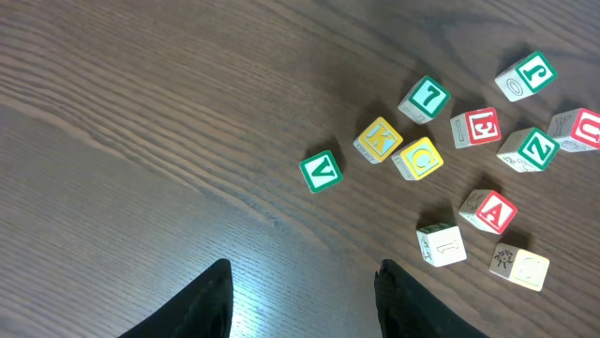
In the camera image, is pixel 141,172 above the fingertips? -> Yes.
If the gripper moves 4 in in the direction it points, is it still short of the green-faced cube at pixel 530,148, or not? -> Yes.
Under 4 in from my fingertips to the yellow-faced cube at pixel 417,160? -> No.
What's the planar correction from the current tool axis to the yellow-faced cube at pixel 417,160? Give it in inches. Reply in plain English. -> Move 4.0 in to the right and 1.6 in down.
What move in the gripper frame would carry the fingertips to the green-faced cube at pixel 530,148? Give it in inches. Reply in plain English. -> The fingertips will meet the green-faced cube at pixel 530,148 after a gripper-frame move of 8.1 in to the right, 1.2 in down and 7.2 in forward.
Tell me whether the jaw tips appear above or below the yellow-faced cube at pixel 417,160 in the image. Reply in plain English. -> The jaw tips appear below the yellow-faced cube at pixel 417,160 in the image.
